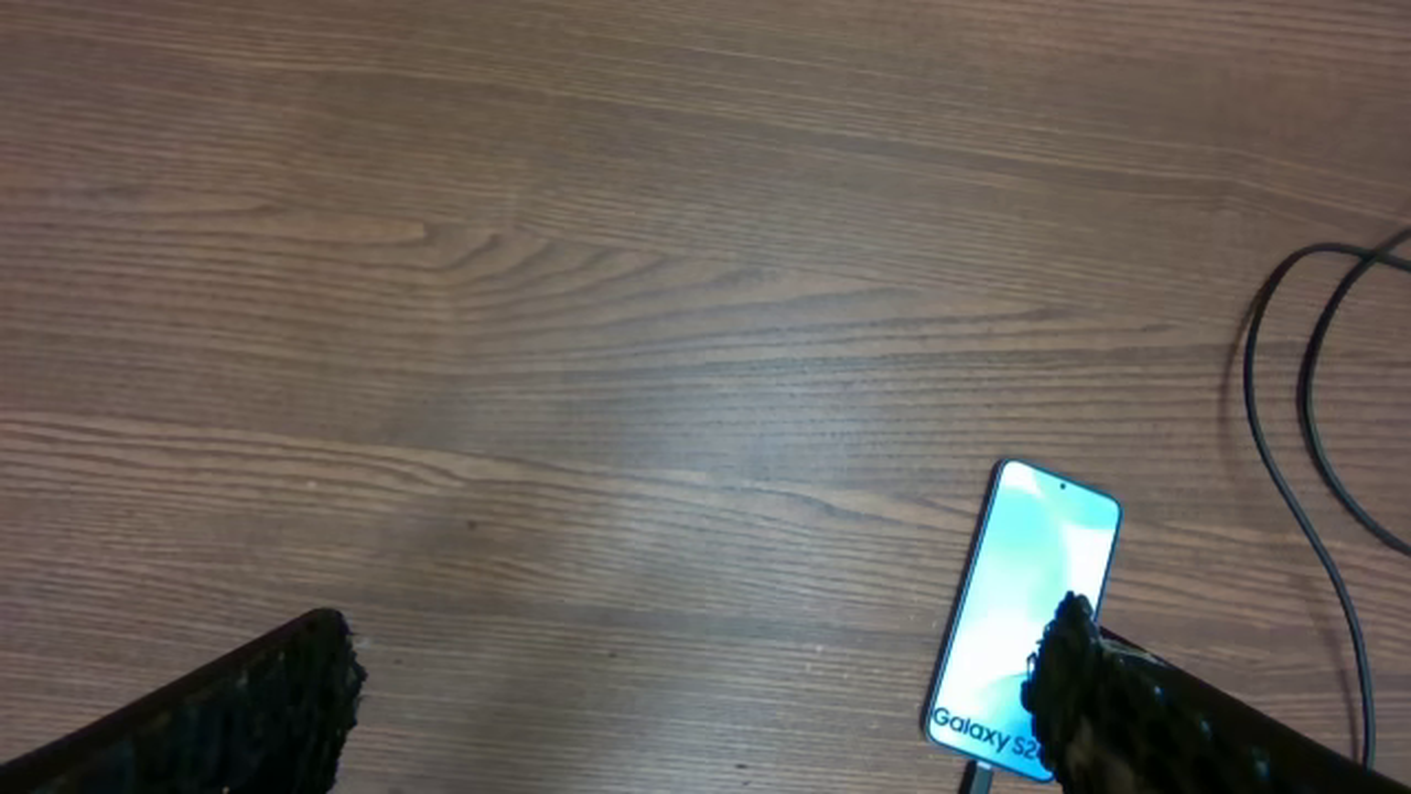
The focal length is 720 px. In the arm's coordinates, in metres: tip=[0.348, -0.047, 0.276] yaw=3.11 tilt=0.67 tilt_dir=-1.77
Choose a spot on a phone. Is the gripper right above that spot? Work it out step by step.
Phone: pixel (1046, 539)
Spot straight below the gripper: (628, 571)
Gap right in the picture ≈ 0.230 m
Gap up in the picture ≈ 0.019 m
Picture right, in the arm's axes = (cos(yaw), sin(yaw)) = (cos(3.11), sin(3.11)) = (-1.000, 0.032)
Picture up, in the arm's axes = (-sin(yaw), cos(yaw)) = (-0.032, -1.000)
Move = gap right * picture right + gap up * picture up = 0.230 * (-1.000, 0.032) + 0.019 * (-0.032, -1.000) = (-0.231, -0.012) m
Target = tip + move = (0.348, -0.047) + (-0.231, -0.012) = (0.117, -0.059) m
Length of the move = sqrt((-0.231)^2 + (-0.012)^2) = 0.231 m
Lined up (within 0.02 m)? 0.231 >= 0.02, so no
